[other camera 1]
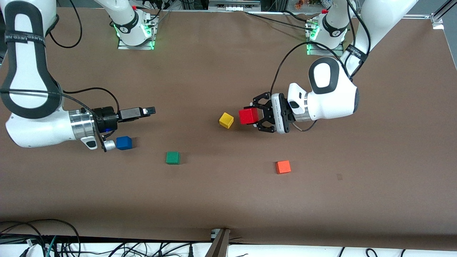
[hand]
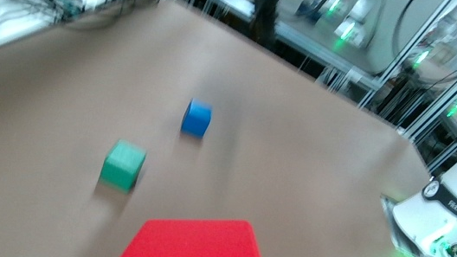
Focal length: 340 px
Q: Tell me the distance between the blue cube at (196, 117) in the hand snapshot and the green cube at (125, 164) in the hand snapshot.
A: 23.2 cm.
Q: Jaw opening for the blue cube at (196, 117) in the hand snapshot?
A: 5.3 cm.
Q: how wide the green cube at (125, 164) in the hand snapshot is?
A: 5.3 cm.
